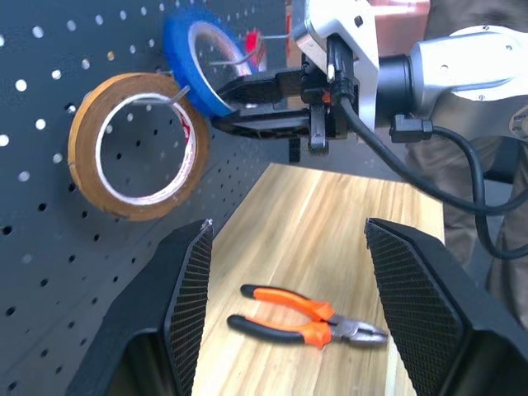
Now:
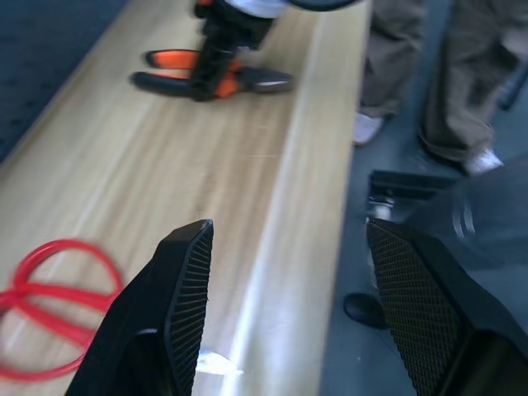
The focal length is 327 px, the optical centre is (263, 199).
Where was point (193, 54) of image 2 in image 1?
[286, 291]
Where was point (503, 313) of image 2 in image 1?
on the gripper
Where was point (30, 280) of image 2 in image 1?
out of view
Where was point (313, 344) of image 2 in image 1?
out of view
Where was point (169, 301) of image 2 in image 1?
on the gripper
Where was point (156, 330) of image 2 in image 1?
on the gripper
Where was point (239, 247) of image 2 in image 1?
out of view
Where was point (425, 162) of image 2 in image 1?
hidden
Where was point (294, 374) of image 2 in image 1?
out of view
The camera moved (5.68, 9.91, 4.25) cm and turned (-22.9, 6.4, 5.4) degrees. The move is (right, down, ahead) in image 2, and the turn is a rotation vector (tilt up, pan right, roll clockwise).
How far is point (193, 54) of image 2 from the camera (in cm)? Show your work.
Same point in image 1: (286, 291)
Lens distortion: small
Without the rotation = (286, 291) rotated by (22.9, -6.4, -5.4) degrees = (251, 157)
Parallax in y = 157 − 54 = 103 px
Pixels from centre = 157 − 199 = -42 px
Depth = (focal length × move down − pixels from centre × move ahead) ÷ parallax = (327 × 9.91 − (-42) × 4.25) ÷ 103 = (3240.57 − (-178.5)) ÷ 103 = 3419.07 ÷ 103 = 33.2 cm
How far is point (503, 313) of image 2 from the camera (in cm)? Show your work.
Same point in image 1: it moves with the camera, so can't triangulate
Depth by eye ≈ 6.1 cm
